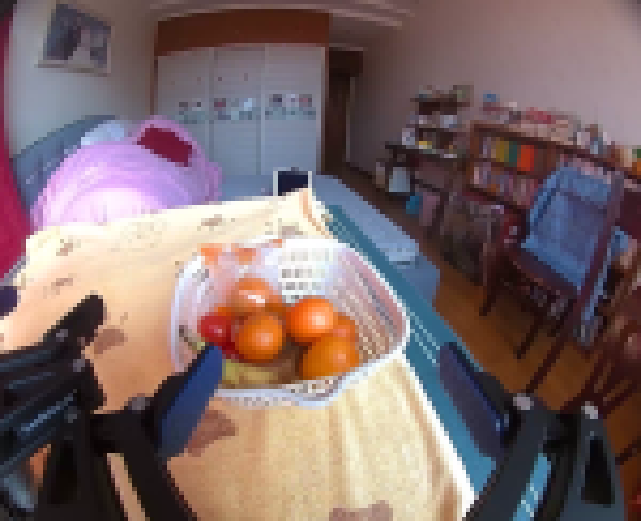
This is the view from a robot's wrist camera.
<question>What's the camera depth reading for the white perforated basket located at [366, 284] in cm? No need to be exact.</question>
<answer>24</answer>
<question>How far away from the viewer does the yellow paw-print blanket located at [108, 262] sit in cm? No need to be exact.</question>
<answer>33</answer>
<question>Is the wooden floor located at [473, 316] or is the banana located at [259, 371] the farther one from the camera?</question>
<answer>wooden floor</answer>
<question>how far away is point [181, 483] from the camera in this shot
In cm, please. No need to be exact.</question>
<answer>12</answer>
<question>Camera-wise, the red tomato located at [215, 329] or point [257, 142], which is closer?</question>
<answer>red tomato located at [215, 329]</answer>
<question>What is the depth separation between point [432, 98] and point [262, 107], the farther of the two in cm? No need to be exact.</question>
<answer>86</answer>
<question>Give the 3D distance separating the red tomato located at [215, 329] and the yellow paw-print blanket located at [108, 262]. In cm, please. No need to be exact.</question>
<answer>29</answer>
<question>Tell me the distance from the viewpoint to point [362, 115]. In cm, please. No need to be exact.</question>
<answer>444</answer>
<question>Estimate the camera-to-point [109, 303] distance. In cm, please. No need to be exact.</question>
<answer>26</answer>
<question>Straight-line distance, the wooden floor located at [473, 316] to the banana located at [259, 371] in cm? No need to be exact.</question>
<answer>153</answer>
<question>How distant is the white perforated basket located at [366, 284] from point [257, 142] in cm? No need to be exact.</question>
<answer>371</answer>
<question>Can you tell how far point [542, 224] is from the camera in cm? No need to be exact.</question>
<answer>117</answer>
